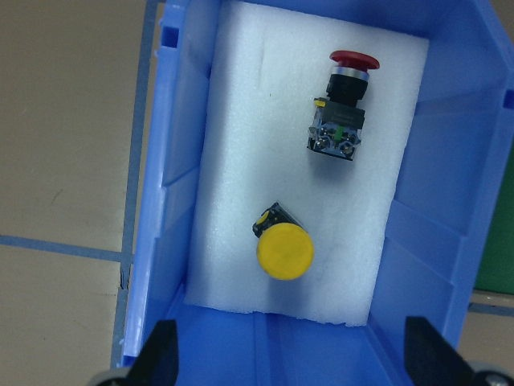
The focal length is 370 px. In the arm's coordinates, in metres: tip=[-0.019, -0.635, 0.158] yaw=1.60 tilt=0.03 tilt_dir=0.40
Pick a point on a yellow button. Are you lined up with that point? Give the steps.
Yellow button: at (284, 252)
Spot straight below the gripper: (277, 262)
Gap right in the image ≈ 0.005 m
Gap up in the image ≈ 0.007 m
Image right, in the arm's axes = (cos(yaw), sin(yaw)) = (cos(1.60), sin(1.60)) = (-0.029, 1.000)
Image up, in the arm's axes = (-sin(yaw), cos(yaw)) = (-1.000, -0.029)
Move = gap right × image right + gap up × image up = 0.005 × (-0.029, 1.000) + 0.007 × (-1.000, -0.029) = (-0.007, 0.005) m
New position = tip + move = (-0.019, -0.635) + (-0.007, 0.005) = (-0.026, -0.630) m
Distance to move = √((-0.007)² + 0.005²) = 0.009 m
Lined up (within 0.02 m)? 0.009 < 0.02, so yes
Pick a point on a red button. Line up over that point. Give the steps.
Red button: at (344, 104)
Spot straight below the gripper: (277, 262)
Gap right in the image ≈ 0.055 m
Gap up in the image ≈ 0.105 m
Image right, in the arm's axes = (cos(yaw), sin(yaw)) = (cos(1.60), sin(1.60)) = (-0.029, 1.000)
Image up, in the arm's axes = (-sin(yaw), cos(yaw)) = (-1.000, -0.029)
Move = gap right × image right + gap up × image up = 0.055 × (-0.029, 1.000) + 0.105 × (-1.000, -0.029) = (-0.107, 0.052) m
New position = tip + move = (-0.019, -0.635) + (-0.107, 0.052) = (-0.126, -0.583) m
Distance to move = √((-0.107)² + 0.052²) = 0.119 m
Lined up already (within 0.02 m)? 0.119 ≥ 0.02, so no
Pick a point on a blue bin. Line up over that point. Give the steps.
Blue bin: at (161, 201)
Spot straight below the gripper: (277, 262)
Gap right in the image ≈ -0.067 m
Gap up in the image ≈ 0.047 m
Image right, in the arm's axes = (cos(yaw), sin(yaw)) = (cos(1.60), sin(1.60)) = (-0.029, 1.000)
Image up, in the arm's axes = (-sin(yaw), cos(yaw)) = (-1.000, -0.029)
Move = gap right × image right + gap up × image up = -0.067 × (-0.029, 1.000) + 0.047 × (-1.000, -0.029) = (-0.045, -0.068) m
New position = tip + move = (-0.019, -0.635) + (-0.045, -0.068) = (-0.064, -0.703) m
Distance to move = √((-0.045)² + (-0.068)²) = 0.082 m
Lined up already (within 0.02 m)? 0.082 ≥ 0.02, so no
